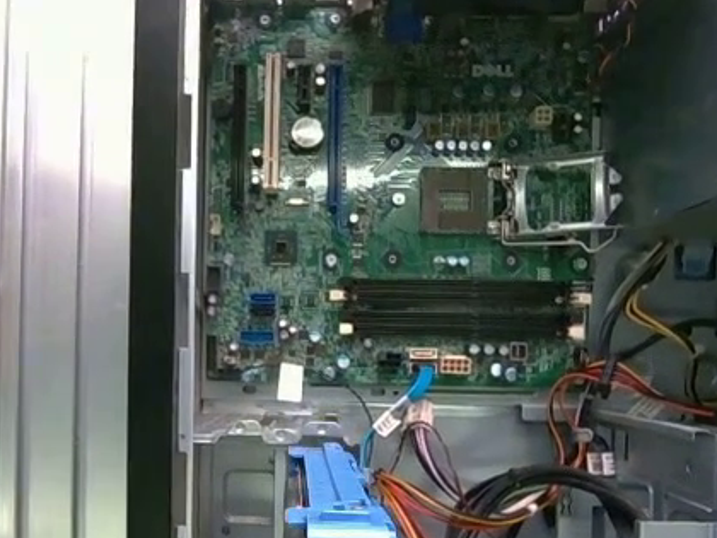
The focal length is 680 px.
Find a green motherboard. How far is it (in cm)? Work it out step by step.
Location: (374, 139)
Endpoints: (392, 384), (406, 14)
Size in pixels = √((406 - 392)² + (384 - 14)²) = 370 px
Actual size ≈ 23.3 cm
Depth = focal length · actual size / size in pixels = 680 · 23.3 / 370 = 42.8 cm
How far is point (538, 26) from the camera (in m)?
0.423
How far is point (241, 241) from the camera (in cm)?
43.4
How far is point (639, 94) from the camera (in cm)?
37.7
